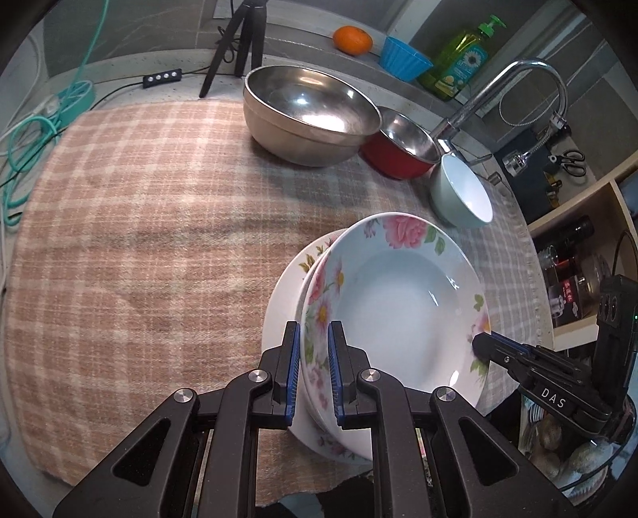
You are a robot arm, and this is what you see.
Q1. What depth would a depth sensor at the camera report for the spot at pixel (184, 372)?
(a) 14.6 cm (b) 1.8 cm (c) 7.3 cm (d) 3.6 cm
A1. (a) 14.6 cm

Q2. What depth would a depth sensor at the camera report for the spot at pixel (410, 207)?
(a) 5.0 cm (b) 28.9 cm (c) 9.0 cm (d) 16.1 cm
A2. (b) 28.9 cm

Q3. What depth would a depth sensor at the camera report for the spot at pixel (284, 72)?
(a) 10.3 cm (b) 14.9 cm (c) 21.6 cm
A3. (c) 21.6 cm

Q4. What depth would a depth sensor at the camera report for the spot at pixel (220, 246)?
(a) 29.0 cm (b) 44.8 cm (c) 18.8 cm (d) 69.1 cm
A4. (c) 18.8 cm

Q5. What depth would a depth sensor at the camera report for the spot at pixel (250, 438)?
(a) 5.2 cm (b) 3.0 cm
A5. (a) 5.2 cm

